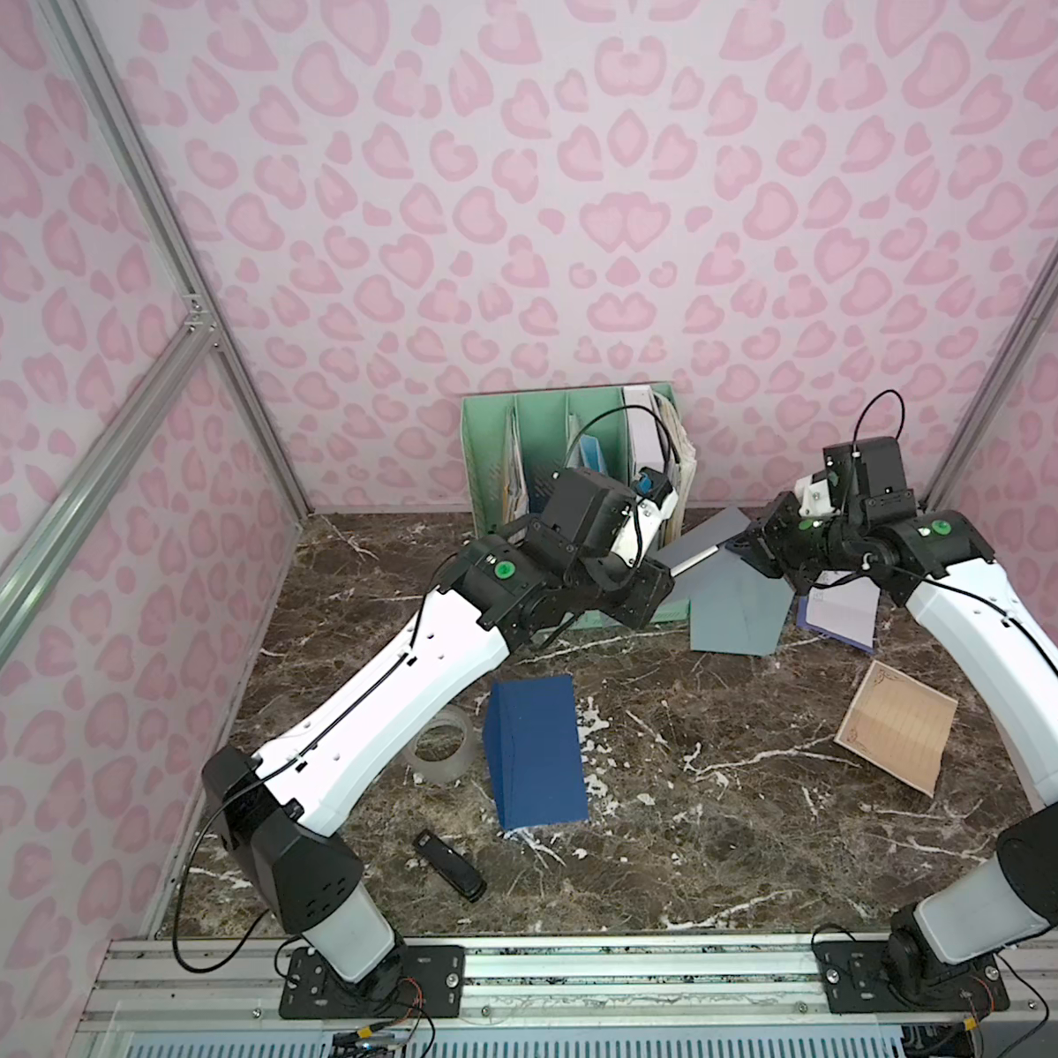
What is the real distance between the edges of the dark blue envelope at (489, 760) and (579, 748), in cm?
12.7
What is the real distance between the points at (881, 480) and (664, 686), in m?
0.503
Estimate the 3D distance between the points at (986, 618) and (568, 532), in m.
0.325
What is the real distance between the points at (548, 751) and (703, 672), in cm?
26.6
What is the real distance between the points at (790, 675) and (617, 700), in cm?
26.9
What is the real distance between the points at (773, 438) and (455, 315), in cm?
57.3
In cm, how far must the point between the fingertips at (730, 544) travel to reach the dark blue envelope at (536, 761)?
40.6
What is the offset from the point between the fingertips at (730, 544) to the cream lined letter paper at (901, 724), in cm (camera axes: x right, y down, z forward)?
28.3, 25.6, 16.1
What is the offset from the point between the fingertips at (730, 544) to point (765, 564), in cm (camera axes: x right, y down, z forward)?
2.1, 2.3, -7.8
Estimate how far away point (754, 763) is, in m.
0.920
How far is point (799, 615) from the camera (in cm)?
106.2
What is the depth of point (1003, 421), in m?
1.063
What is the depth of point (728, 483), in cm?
124.8
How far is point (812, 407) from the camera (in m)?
1.115
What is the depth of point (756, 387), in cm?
109.2
